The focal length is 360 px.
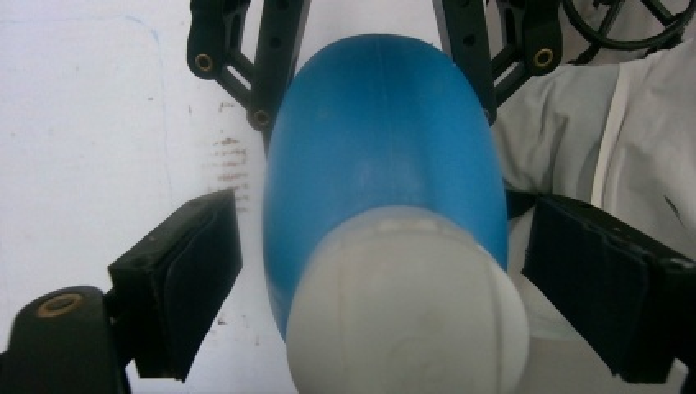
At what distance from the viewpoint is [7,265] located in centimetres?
35.6

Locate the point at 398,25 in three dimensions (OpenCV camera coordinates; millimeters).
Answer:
(45, -157, 323)

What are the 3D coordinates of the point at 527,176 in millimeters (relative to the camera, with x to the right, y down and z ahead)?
(242, -28, 479)

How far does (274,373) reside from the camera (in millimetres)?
362

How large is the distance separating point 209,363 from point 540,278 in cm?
35.6

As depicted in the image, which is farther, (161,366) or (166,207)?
(166,207)

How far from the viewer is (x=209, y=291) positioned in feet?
0.324

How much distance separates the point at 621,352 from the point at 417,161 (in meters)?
0.062

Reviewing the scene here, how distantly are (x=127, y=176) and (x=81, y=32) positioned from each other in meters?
0.139

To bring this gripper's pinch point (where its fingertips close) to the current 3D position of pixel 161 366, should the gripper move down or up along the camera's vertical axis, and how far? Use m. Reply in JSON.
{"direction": "down", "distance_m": 0.032}

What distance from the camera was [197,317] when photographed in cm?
9.2

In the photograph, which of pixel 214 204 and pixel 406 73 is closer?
pixel 406 73

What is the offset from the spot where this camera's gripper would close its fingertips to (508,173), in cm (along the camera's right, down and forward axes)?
(21.1, -4.1, 37.7)

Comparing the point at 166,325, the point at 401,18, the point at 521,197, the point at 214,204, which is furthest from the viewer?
the point at 521,197

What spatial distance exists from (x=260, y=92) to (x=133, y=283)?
55mm

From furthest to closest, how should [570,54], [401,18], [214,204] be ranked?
[570,54] → [401,18] → [214,204]

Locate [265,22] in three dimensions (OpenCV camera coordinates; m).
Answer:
(-0.020, -0.042, 0.084)

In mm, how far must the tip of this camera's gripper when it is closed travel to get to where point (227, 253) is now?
48

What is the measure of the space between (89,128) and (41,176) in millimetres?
69

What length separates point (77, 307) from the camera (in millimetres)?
70

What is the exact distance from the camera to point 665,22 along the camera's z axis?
753mm

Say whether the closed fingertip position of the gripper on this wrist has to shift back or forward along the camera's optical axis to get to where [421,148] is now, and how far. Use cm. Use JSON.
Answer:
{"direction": "back", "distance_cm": 3.9}

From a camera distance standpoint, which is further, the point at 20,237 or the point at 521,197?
the point at 521,197

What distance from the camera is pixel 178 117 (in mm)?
337

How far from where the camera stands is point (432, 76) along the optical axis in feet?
0.276

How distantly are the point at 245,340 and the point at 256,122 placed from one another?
318 mm

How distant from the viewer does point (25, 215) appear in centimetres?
35.0
